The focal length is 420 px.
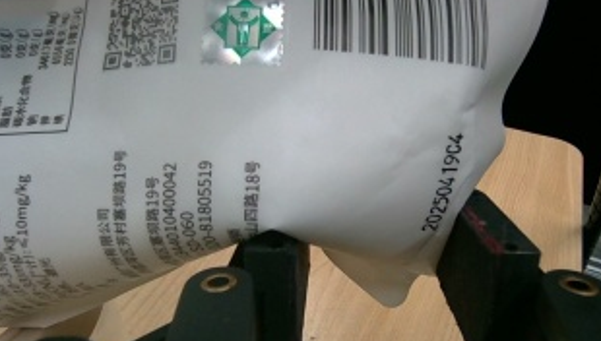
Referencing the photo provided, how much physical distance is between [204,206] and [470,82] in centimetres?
6.3

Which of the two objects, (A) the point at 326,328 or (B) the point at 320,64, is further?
(A) the point at 326,328

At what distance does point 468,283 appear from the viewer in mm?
80

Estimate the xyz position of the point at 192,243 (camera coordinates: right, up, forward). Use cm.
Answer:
(-2.3, -1.5, 9.0)

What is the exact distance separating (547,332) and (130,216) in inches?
3.42

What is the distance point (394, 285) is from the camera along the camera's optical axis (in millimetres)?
102

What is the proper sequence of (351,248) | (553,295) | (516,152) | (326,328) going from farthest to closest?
(516,152)
(326,328)
(351,248)
(553,295)

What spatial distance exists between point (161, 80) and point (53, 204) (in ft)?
0.123

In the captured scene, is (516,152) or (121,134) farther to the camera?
(516,152)

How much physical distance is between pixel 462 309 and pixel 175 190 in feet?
0.219

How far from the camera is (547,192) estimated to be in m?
0.297

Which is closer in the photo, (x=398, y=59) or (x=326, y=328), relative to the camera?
(x=398, y=59)

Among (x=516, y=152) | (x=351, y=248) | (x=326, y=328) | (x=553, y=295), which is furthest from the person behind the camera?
(x=516, y=152)

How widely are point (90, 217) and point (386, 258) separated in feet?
0.221

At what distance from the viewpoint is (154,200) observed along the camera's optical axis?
9.7 centimetres

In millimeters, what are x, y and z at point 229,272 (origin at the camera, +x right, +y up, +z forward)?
(-12, -17, 72)

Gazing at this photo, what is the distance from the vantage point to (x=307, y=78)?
3.59 inches

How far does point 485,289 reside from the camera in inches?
2.89

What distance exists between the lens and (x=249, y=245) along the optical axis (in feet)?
0.254

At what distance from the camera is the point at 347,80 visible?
78 millimetres

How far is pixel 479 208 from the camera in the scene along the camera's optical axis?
8.5 cm

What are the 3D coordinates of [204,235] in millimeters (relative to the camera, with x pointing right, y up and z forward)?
(-19, -13, 86)
